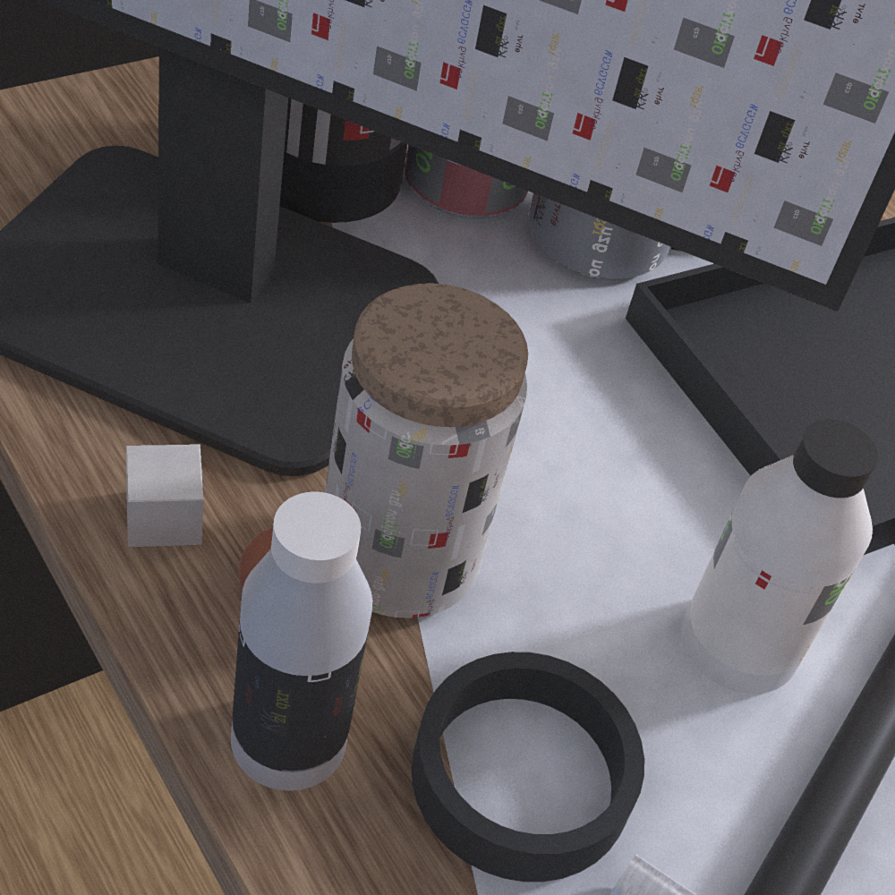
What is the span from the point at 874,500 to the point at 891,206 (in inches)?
10.12

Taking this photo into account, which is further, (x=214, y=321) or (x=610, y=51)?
(x=214, y=321)

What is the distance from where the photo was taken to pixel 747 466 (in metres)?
0.753

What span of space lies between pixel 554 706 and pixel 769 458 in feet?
0.594

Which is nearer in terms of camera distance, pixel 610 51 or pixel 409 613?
pixel 610 51

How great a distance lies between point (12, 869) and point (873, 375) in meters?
1.017

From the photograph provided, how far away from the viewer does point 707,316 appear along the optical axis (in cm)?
82.6

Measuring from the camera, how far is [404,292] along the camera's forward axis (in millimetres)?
596

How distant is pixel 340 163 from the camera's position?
0.806 metres

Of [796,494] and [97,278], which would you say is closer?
[796,494]

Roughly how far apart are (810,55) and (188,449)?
12.31 inches

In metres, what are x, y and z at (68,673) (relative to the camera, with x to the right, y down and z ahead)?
(-0.401, 0.239, 1.577)

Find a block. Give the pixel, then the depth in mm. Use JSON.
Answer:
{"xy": [164, 495], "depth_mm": 648}

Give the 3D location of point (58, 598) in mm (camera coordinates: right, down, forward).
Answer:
(-385, 149, 1473)

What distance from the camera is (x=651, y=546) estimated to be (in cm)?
71.3

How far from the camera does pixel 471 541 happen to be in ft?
2.074

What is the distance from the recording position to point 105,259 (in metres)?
0.774

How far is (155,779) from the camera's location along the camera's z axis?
1.533 metres
